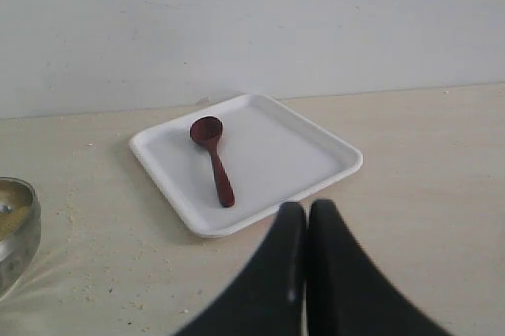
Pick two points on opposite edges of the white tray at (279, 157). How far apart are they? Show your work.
Actual span ≈ 19.5 cm
Opposite edges: (164, 194), (310, 121)
Apparent span = √((310 - 164)² + (194 - 121)²) = 163 px
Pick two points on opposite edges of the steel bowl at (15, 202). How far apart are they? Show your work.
Actual span ≈ 9.0 cm
Opposite edges: (16, 179), (16, 280)
Apparent span = 280 - 179 = 101 px
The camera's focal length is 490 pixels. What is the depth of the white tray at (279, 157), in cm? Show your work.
Depth = focal length · actual span / apparent span = 490 · 19.5 / 163 = 58.6 cm
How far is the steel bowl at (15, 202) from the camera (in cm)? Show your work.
Depth = focal length · actual span / apparent span = 490 · 9.0 / 101 = 43.7 cm
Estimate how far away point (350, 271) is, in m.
0.08
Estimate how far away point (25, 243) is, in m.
0.39
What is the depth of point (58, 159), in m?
0.61
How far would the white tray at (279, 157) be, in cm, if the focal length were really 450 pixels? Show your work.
Depth = focal length · actual span / apparent span = 450 · 19.5 / 163 = 53.8 cm
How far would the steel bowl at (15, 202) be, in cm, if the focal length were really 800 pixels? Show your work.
Depth = focal length · actual span / apparent span = 800 · 9.0 / 101 = 71.3 cm
